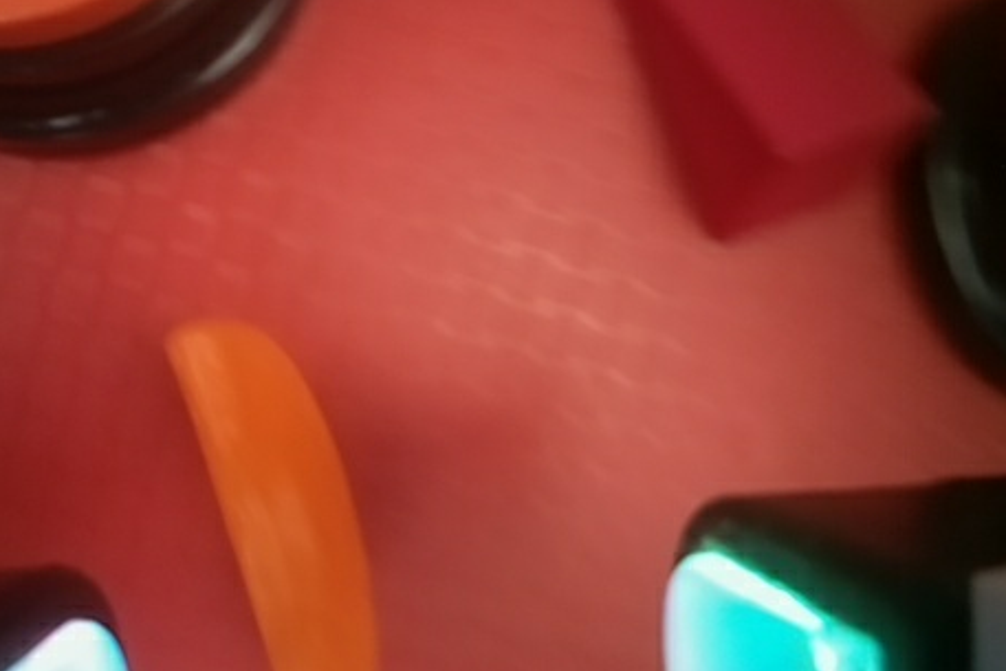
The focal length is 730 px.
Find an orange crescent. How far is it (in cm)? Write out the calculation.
Pixel: (280, 531)
Endpoints: (234, 552), (358, 511)
Apparent size = sqrt((358 - 234)^2 + (552 - 511)^2) = 131 px
Real size: about 1.9 cm
Depth = focal length * real size / apparent size = 730 * 1.9 / 131 = 10.6 cm
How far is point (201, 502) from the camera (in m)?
0.122
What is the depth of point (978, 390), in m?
0.138
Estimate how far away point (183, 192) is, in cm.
12.3
